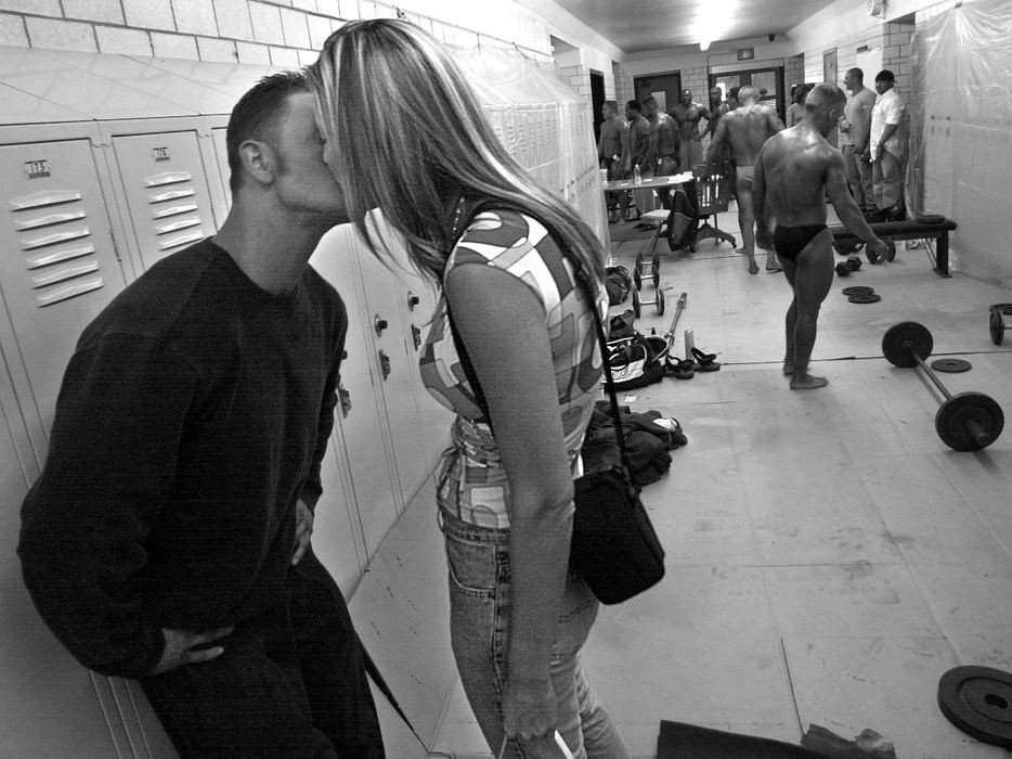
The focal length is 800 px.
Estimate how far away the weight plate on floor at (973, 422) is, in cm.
373.0
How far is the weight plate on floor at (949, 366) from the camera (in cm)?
484.0
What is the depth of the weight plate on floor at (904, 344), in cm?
487.9
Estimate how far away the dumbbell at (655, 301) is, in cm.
667.2
